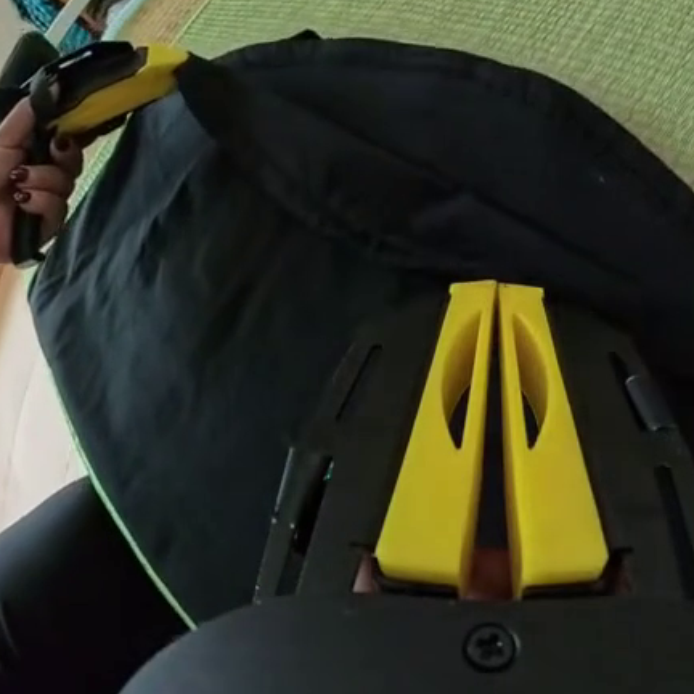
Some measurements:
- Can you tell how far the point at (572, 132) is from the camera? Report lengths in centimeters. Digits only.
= 20.3
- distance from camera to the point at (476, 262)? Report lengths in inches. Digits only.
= 9.1
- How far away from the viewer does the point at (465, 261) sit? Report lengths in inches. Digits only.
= 9.3
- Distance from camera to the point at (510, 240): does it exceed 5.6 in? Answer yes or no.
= Yes
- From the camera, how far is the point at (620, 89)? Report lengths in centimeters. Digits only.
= 20.5
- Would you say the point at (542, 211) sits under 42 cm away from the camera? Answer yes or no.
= Yes
